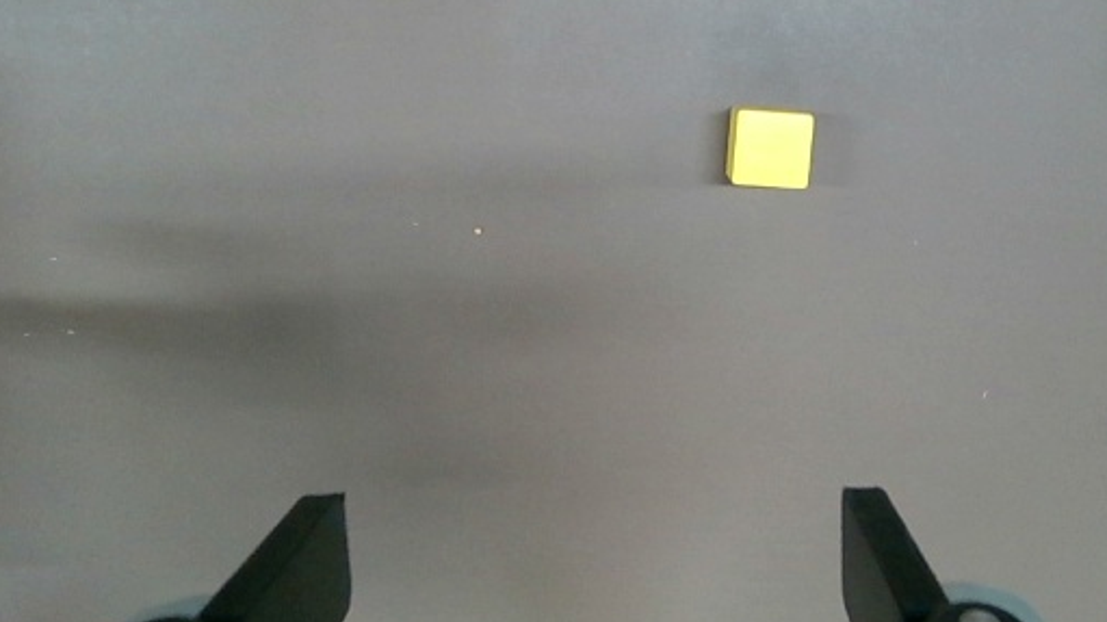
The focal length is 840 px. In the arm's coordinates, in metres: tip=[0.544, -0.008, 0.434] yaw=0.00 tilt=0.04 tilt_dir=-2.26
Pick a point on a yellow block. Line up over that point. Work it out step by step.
Yellow block: at (767, 141)
Where the gripper would land: (644, 196)
Offset right in the image ≈ 0.081 m
Offset up in the image ≈ 0.041 m
Image right, in the arm's axes = (cos(yaw), sin(yaw)) = (cos(0.00), sin(0.00)) = (1.000, 0.000)
Image up, in the arm's axes = (-sin(yaw), cos(yaw)) = (0.000, 1.000)
Move = offset right × image right + offset up × image up = 0.081 × (1.000, 0.000) + 0.041 × (0.000, 1.000) = (0.081, 0.041) m
New position = tip + move = (0.544, -0.008) + (0.081, 0.041) = (0.625, 0.033) m
Distance to move = √(0.081² + 0.041²) = 0.091 m
Lined up before the move (within 0.02 m)? 0.091 ≥ 0.02, so no
